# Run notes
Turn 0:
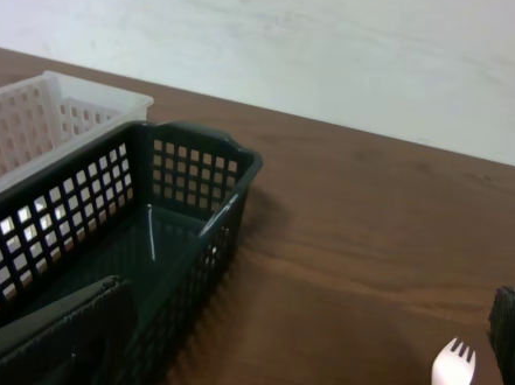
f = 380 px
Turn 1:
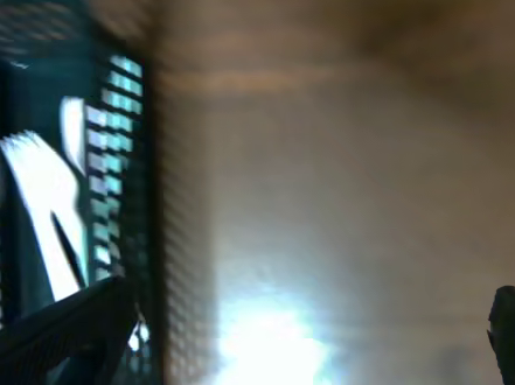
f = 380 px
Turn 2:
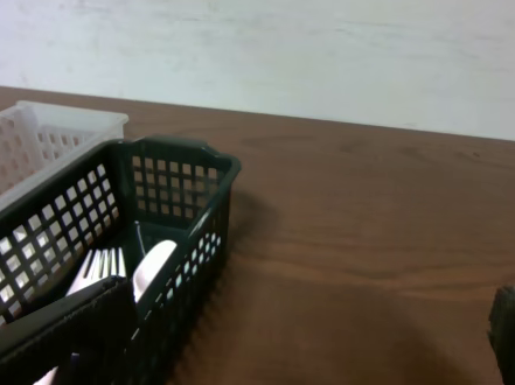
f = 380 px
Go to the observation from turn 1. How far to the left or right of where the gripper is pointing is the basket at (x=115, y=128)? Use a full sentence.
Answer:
The side offset from the fingertips to the basket at (x=115, y=128) works out to 0.130 metres left.
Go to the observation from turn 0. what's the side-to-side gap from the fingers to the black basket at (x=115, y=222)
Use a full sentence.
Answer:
The horizontal offset in the image from the tool tip to the black basket at (x=115, y=222) is 0.172 metres left.
